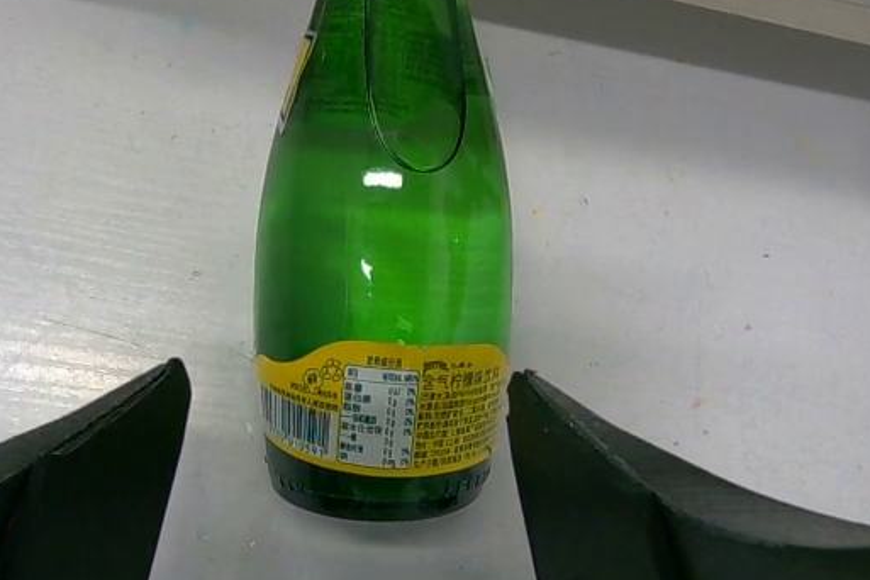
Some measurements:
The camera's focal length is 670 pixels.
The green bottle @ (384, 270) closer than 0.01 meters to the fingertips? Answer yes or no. no
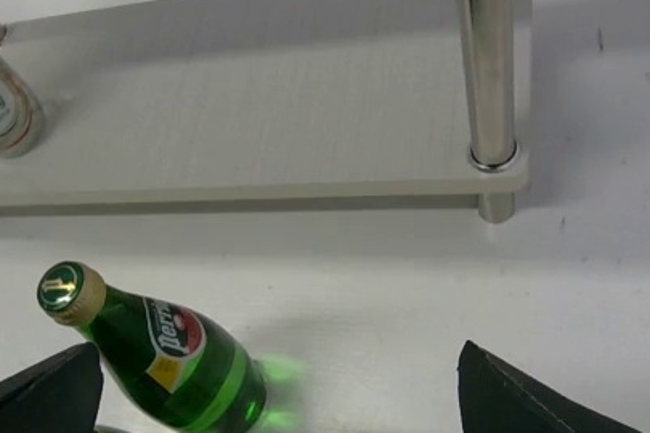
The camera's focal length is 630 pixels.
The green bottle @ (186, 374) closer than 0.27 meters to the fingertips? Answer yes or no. yes
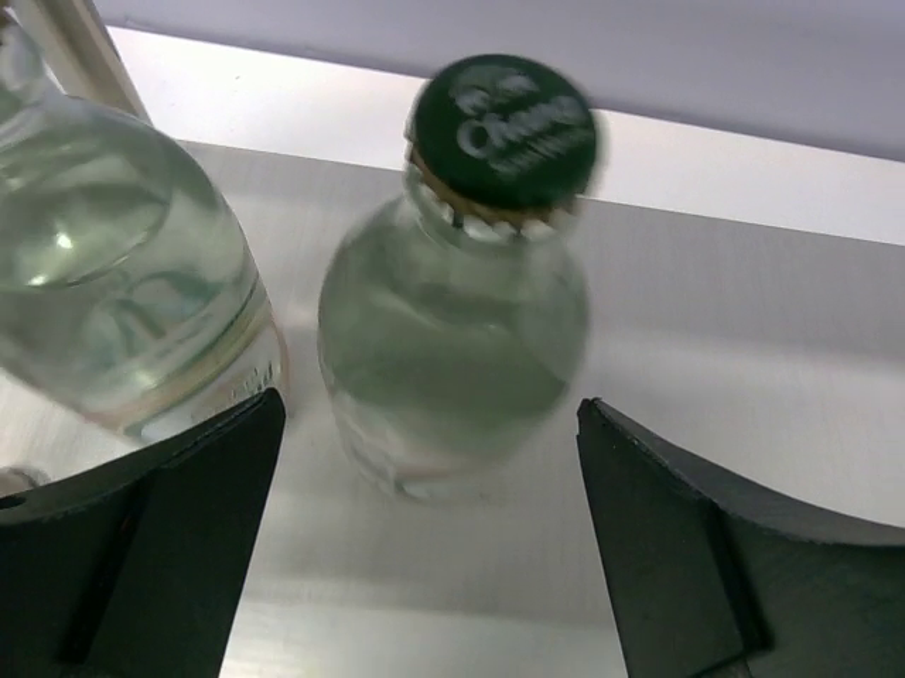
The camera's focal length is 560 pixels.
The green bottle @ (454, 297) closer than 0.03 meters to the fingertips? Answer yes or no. no
